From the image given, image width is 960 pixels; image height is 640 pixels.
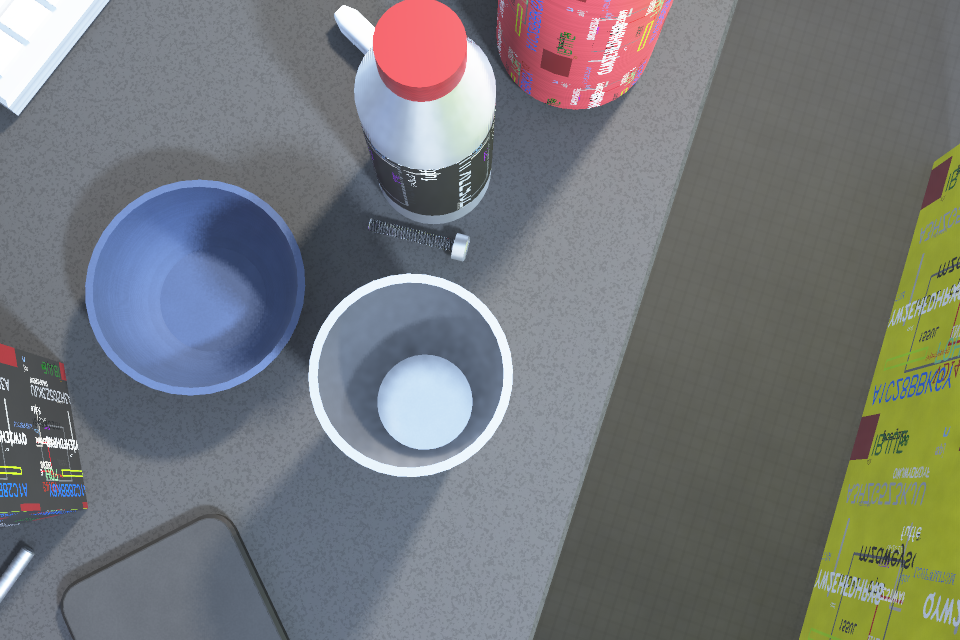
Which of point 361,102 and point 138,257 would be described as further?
point 138,257

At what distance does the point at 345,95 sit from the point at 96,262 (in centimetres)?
13.1

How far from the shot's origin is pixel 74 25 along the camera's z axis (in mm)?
476

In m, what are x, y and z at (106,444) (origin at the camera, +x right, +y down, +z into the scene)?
(-0.158, 0.053, 0.459)

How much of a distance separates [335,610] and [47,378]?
0.151 m

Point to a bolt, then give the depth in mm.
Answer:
(423, 238), 466 mm

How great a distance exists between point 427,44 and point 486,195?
0.138m

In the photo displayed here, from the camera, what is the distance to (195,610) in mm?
440

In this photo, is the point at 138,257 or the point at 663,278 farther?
the point at 663,278

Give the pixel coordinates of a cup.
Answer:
[410,375]

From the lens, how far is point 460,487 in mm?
457

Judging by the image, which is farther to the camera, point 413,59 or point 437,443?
point 437,443

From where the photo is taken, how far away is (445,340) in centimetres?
42.7

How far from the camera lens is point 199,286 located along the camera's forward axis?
0.466m

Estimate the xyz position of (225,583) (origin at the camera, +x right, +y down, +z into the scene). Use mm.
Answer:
(-104, 107, 442)

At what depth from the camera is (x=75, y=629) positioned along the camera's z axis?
43.9 centimetres

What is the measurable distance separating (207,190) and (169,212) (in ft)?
0.072

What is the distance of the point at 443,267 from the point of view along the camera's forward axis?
0.472m

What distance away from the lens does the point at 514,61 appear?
45.9cm
